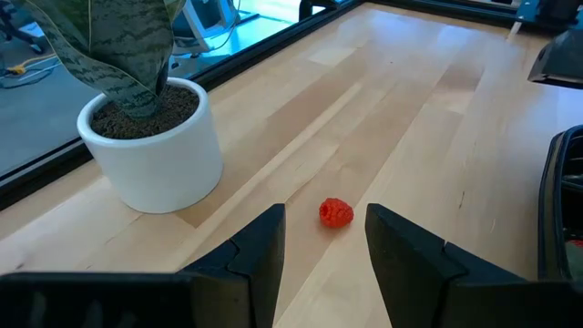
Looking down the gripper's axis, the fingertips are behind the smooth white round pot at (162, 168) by 10.0 cm.
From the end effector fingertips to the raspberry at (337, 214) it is 11.9 cm.
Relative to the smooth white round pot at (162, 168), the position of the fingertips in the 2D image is lower.
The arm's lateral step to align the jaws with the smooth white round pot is 10.4 cm to the left.
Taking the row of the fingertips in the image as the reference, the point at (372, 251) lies below it.
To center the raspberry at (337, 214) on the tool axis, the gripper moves 2.2 cm to the right and 5.5 cm down.
